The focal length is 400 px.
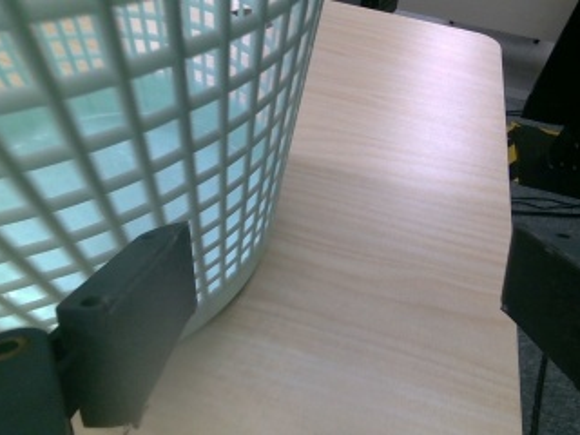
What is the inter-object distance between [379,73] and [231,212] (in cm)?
26.5

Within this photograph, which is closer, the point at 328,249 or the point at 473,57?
the point at 328,249

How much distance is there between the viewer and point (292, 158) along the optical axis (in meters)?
0.268

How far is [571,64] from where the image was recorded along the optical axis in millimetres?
1013

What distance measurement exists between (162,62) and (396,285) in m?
0.171

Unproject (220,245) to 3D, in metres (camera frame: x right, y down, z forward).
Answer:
(-0.025, 0.010, 0.144)

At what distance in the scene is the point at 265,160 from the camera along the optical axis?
141 mm

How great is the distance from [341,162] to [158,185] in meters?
0.189

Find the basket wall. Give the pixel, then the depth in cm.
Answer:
(111, 136), 7.9 cm

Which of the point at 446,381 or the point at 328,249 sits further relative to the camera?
the point at 328,249

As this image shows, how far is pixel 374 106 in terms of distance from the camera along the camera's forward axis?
31.2 centimetres

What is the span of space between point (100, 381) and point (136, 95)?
51 millimetres

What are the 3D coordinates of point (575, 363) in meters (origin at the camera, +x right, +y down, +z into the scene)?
(0.054, 0.028, 0.071)

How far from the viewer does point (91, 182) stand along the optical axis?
84 mm

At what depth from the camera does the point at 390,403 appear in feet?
0.567

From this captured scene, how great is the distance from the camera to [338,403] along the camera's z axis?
6.78 inches

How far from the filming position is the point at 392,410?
0.171 m

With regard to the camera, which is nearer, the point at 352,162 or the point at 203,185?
the point at 203,185
